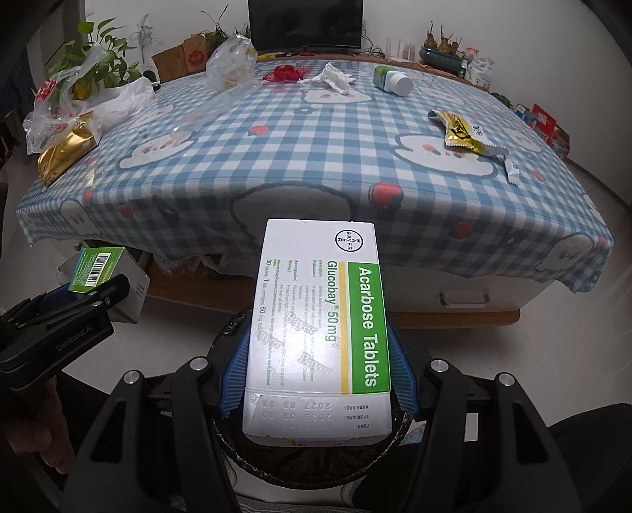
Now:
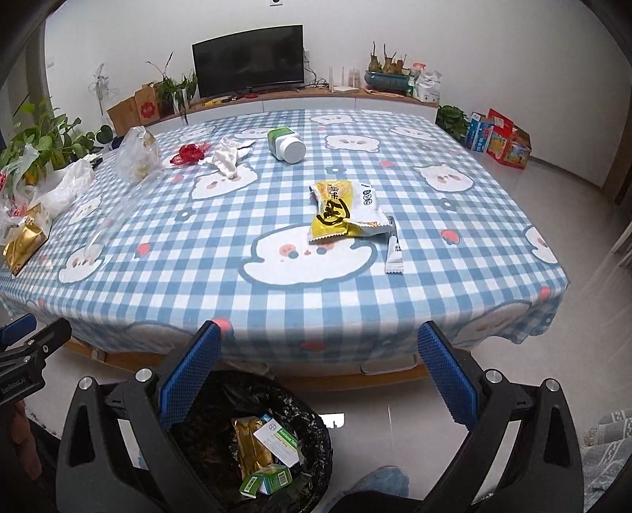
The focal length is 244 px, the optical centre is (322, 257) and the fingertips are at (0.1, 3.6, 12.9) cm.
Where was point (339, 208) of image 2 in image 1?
[463, 130]
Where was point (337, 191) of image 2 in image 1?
[458, 118]
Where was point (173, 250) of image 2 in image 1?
[304, 131]
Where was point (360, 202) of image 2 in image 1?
[474, 132]
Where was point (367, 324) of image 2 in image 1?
[509, 212]
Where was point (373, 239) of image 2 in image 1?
[490, 159]
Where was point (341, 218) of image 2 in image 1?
[468, 136]
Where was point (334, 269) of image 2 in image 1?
[472, 169]
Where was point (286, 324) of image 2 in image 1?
[452, 197]
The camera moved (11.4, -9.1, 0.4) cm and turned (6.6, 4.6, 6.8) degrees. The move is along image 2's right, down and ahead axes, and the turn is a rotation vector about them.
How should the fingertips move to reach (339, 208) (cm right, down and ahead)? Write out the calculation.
In image 1: (463, 130)
Lens distortion: too large to triangulate
Depth: about 25.4 cm
Right of the camera = (x - centre x) * depth / focal length = (339 - 322) * 25.4 / 244 = 1.8 cm
Down from the camera = (y - centre y) * depth / focal length = (208 - 257) * 25.4 / 244 = -5.1 cm
From the fingertips = (right, down, depth) - fingertips = (1.8, -5.1, 25.4) - (0.1, 3.6, 12.9) = (1.7, -8.7, 12.5) cm
If I closed now, would that point be between the fingertips? no
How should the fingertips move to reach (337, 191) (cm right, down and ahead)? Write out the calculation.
In image 1: (458, 118)
Lens distortion: too large to triangulate
Depth: about 26.0 cm
Right of the camera: about 1.7 cm
Down from the camera: about -7.2 cm
From the fingertips = (right, down, depth) - fingertips = (1.7, -7.2, 26.0) - (0.1, 3.6, 12.9) = (1.6, -10.8, 13.1) cm
If I closed now, would that point be between the fingertips? no
